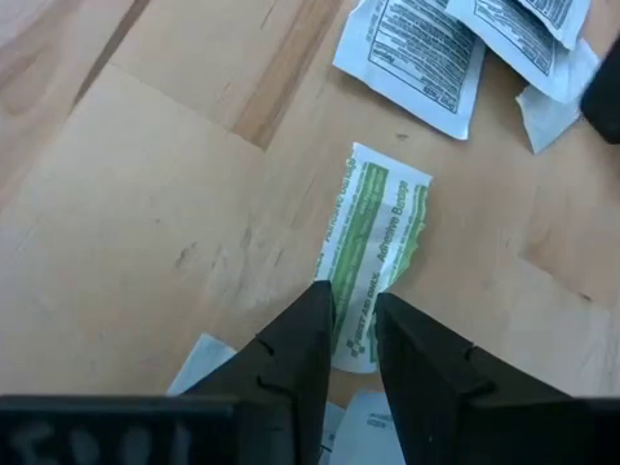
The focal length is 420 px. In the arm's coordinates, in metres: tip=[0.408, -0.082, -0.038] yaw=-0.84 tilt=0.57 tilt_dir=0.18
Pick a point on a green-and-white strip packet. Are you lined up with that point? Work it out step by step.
Green-and-white strip packet: at (381, 225)
Where the gripper would land: (347, 308)
Offset right in the picture ≈ 0.009 m
Offset up in the picture ≈ 0.022 m
Picture right, in the arm's axes = (cos(yaw), sin(yaw)) = (cos(-0.84), sin(-0.84)) = (0.667, -0.745)
Picture up, in the arm's axes = (-sin(yaw), cos(yaw)) = (0.745, 0.667)
Move = offset right × picture right + offset up × picture up = 0.009 × (0.667, -0.745) + 0.022 × (0.745, 0.667) = (0.022, 0.008) m
Target = tip + move = (0.408, -0.082) + (0.022, 0.008) = (0.430, -0.074) m
Length of the move = √(0.022² + 0.008²) = 0.023 m
Lined up (within 0.02 m)? 0.023 ≥ 0.02, so no
